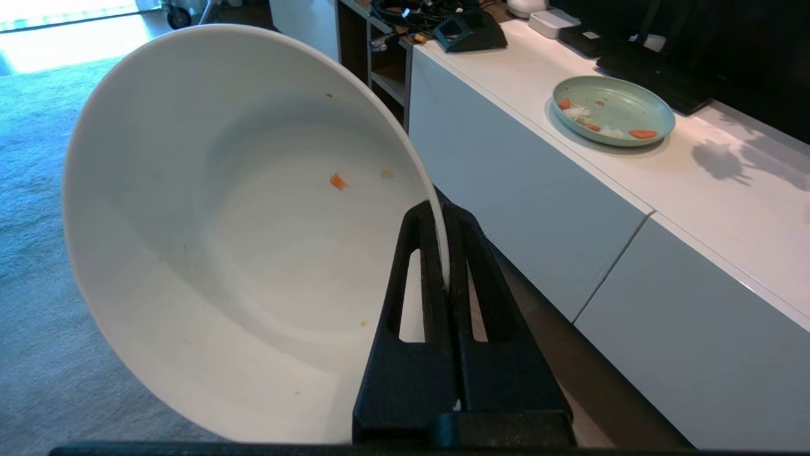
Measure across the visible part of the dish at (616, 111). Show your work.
True span ~ 19.7 cm
Opposite edges: (552, 96), (673, 126)
Span in pixels = sqrt((673 - 552)**2 + (126 - 96)**2) = 125 px
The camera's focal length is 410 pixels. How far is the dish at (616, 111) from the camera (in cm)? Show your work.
Depth = focal length * true span / span in pixels = 410 * 19.7 / 125 = 64.6 cm
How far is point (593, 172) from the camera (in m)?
0.605
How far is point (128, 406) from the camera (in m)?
0.744
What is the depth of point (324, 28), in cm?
128.9
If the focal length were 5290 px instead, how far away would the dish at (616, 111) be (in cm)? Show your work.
Depth = focal length * true span / span in pixels = 5290 * 19.7 / 125 = 833.7 cm
